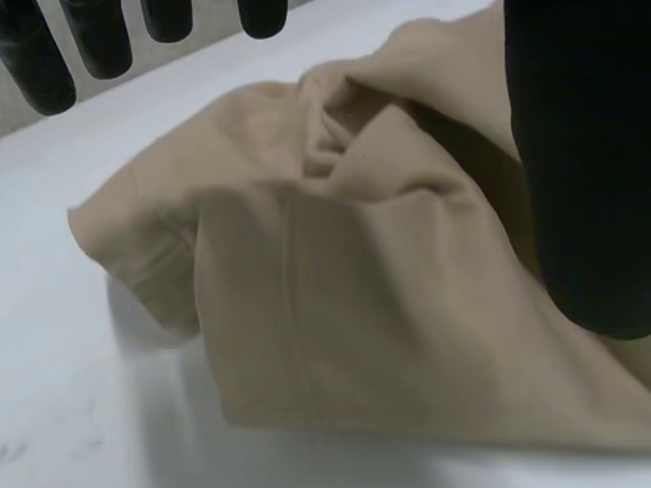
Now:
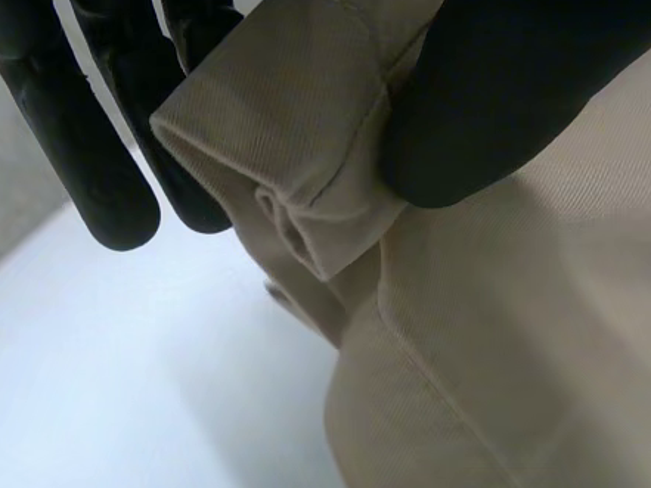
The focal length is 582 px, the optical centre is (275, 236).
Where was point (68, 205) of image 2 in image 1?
[90, 98]
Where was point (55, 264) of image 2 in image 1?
[59, 135]
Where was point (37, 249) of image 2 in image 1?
[52, 124]
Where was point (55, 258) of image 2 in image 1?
[61, 131]
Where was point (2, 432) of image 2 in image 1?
out of view
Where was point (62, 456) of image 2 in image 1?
out of view
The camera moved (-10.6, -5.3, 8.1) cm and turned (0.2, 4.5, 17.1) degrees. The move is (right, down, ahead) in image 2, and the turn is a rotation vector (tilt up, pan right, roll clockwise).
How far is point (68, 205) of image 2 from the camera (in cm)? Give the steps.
In image 1: (90, 98)
Lens distortion: small
With the camera's turn undone = (90, 98) rotated by (-0.2, -4.5, -17.1) degrees = (5, 165)
Shift in x = 5 - 68 = -63 px
Pixels from centre = 5 - 275 = -270 px
Depth = (focal length * move right - pixels from centre * move ahead) / shift = (582 * (-10.6) - (-270) * 8.1) / (-63) = (-6169.2 - (-2187)) / (-63) = -3982.2 / (-63) = 63.2 cm
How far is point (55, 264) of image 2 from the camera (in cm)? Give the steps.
In image 1: (59, 135)
Lens distortion: small
With the camera's turn undone = (59, 135) rotated by (-0.2, -4.5, -17.1) degrees = (-15, 211)
Shift in x = -15 - 55 = -70 px
Pixels from centre = -15 - 275 = -290 px
Depth = (focal length * move right - pixels from centre * move ahead) / shift = (582 * (-10.6) - (-290) * 8.1) / (-70) = (-6169.2 - (-2349)) / (-70) = -3820.2 / (-70) = 54.6 cm
